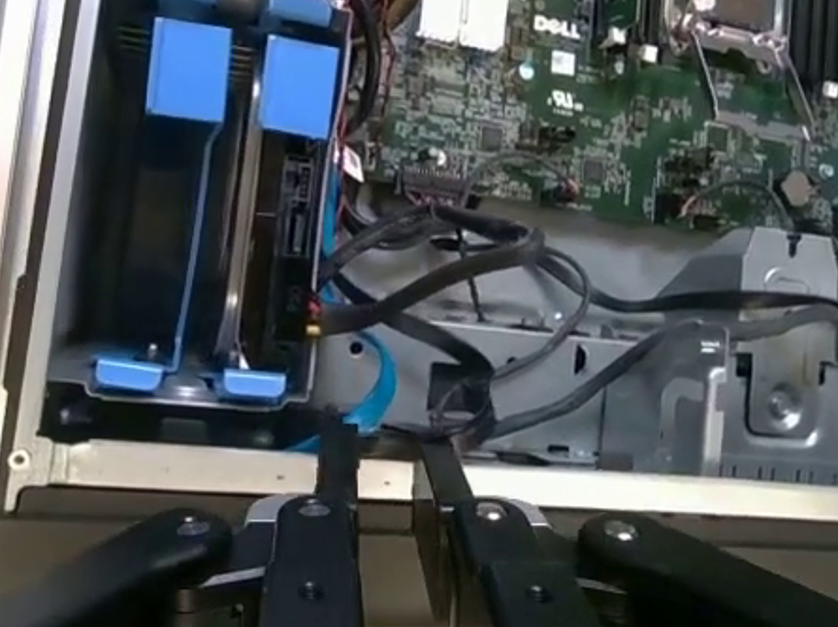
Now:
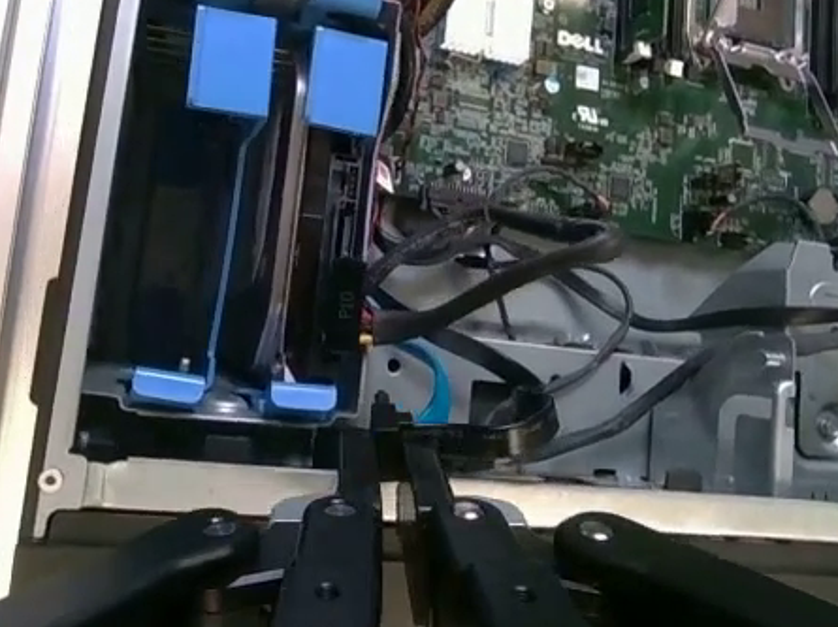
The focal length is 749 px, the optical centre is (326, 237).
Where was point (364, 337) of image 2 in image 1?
[311, 329]
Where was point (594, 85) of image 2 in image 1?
[569, 70]
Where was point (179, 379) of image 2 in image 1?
[139, 367]
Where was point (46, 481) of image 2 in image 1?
[15, 460]
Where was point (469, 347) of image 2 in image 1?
[428, 332]
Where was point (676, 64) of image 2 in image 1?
[651, 50]
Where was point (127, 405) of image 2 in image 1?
[92, 391]
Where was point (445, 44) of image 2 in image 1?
[420, 31]
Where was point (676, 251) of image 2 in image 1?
[649, 232]
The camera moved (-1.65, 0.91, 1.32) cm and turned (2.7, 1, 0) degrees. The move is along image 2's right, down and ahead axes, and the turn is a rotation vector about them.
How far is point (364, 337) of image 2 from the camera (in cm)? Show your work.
Match in image 1: (311, 329)
Lens distortion: small
Corrected for the turn = (311, 329) rotated by (-2.7, -1, 0) degrees = (298, 365)
Shift in x = 298 - 364 = -66 px
Pixels from centre = 298 - 326 = -28 px
Depth = (focal length × move right - pixels from centre × move ahead) / shift = (749 × (-1.65) - (-28) × 1.32) / (-66) = (-1235.85 - (-36.96)) / (-66) = -1198.89 / (-66) = 18.2 cm
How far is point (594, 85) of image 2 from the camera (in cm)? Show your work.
Match in image 1: (569, 70)
Lens distortion: small
Corrected for the turn = (569, 70) rotated by (-2.7, -1, 0) degrees = (552, 107)
Shift in x = 552 - 594 = -42 px
Pixels from centre = 552 - 326 = 226 px
Depth = (focal length × move right - pixels from centre × move ahead) / shift = (749 × (-1.65) - 226 × 1.32) / (-42) = (-1235.85 - 298.32) / (-42) = -1534.17 / (-42) = 36.5 cm
